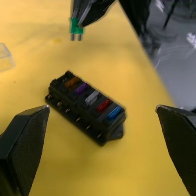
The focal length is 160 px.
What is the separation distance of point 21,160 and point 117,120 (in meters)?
0.12

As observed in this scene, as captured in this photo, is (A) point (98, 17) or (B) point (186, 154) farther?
(A) point (98, 17)

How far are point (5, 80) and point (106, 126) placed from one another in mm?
149

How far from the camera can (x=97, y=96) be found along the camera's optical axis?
0.594 ft

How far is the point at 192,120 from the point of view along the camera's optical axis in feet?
0.25

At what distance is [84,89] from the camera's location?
0.612 ft

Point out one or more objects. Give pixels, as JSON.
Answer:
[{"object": "green fuse", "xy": [76, 27]}]

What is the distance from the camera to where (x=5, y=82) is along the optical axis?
0.20 meters

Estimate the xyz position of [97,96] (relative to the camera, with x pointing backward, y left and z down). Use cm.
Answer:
(-18.1, 0.1, -0.2)

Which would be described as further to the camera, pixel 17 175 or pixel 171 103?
pixel 171 103

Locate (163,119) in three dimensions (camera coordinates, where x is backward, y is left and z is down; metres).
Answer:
(-0.097, -0.038, 0.012)

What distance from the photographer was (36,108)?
0.294ft

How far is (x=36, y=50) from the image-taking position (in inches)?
10.12

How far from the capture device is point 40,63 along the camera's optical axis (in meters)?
0.24

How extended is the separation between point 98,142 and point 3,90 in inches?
5.29

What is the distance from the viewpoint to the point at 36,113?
0.260 ft

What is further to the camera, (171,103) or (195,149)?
(171,103)
